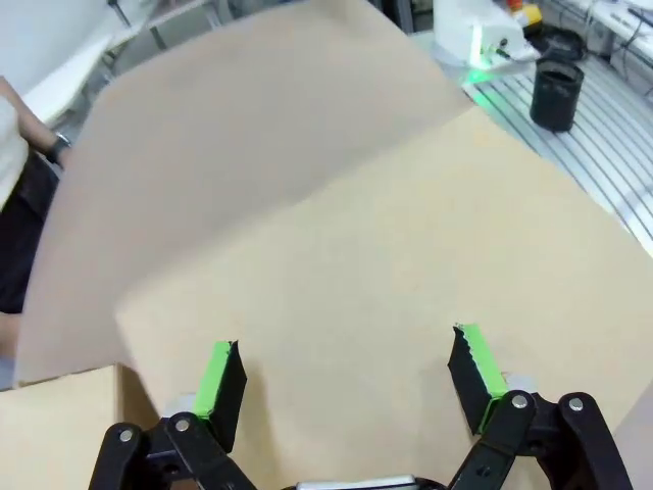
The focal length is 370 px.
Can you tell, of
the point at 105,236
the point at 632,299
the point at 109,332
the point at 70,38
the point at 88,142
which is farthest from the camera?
the point at 70,38

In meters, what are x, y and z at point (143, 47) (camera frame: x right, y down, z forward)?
(-1.105, -1.226, 1.814)

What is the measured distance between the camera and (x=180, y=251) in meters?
0.34

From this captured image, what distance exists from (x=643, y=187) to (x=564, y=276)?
0.46m

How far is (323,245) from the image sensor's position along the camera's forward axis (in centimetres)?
19.5

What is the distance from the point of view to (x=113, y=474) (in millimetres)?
70

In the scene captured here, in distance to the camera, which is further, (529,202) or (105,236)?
(105,236)

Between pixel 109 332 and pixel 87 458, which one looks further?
pixel 109 332

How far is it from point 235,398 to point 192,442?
3.9 cm

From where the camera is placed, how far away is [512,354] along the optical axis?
0.14 metres

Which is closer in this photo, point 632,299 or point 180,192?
point 632,299

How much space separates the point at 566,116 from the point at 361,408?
0.57 meters

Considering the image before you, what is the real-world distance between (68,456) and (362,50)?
551mm

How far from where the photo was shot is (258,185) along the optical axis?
360 millimetres

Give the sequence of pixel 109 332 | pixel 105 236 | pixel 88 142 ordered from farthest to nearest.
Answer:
pixel 88 142 → pixel 105 236 → pixel 109 332

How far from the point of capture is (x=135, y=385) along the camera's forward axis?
0.636ft

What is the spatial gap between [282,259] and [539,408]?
0.14 meters

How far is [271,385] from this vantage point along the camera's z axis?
15.6cm

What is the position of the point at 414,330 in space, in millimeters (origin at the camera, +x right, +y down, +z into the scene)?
(39, 35, 158)

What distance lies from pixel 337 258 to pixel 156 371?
11.1 cm

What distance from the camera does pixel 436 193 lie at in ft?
0.66

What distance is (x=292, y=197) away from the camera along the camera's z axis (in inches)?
13.40

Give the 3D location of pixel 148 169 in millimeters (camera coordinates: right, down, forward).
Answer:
(-225, -102, 425)
